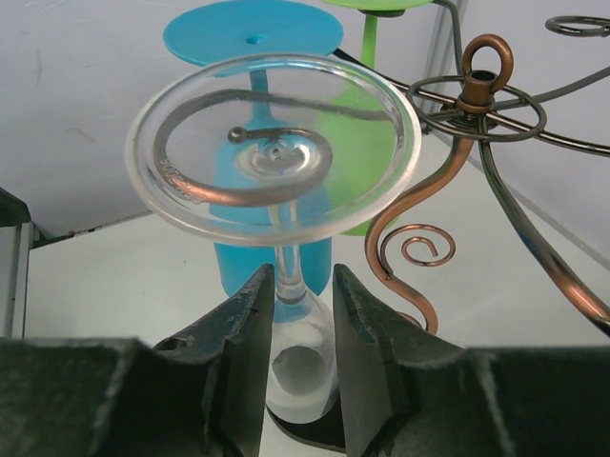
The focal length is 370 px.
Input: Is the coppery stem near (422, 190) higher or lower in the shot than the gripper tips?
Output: higher
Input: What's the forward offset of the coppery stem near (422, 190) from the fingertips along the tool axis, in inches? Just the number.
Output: 2.1
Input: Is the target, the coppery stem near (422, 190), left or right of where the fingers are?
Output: right
